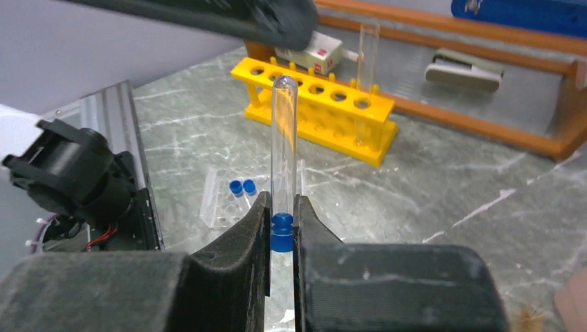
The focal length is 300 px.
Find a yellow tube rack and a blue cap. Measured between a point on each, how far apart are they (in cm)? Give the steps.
Yellow tube rack: pixel (343, 113), depth ≈ 37.0 cm
Blue cap: pixel (249, 187), depth ≈ 32.7 cm
Gap across the image ≈ 13.9 cm
Depth gap = 37.0 - 32.7 = 4.3 cm
Straight-line distance = √(gap across the image² + depth gap²) = √(13.9² + 4.3²) = 14.5 cm
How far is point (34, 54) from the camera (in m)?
0.490
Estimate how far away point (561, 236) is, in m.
0.339
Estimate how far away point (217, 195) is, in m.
0.423
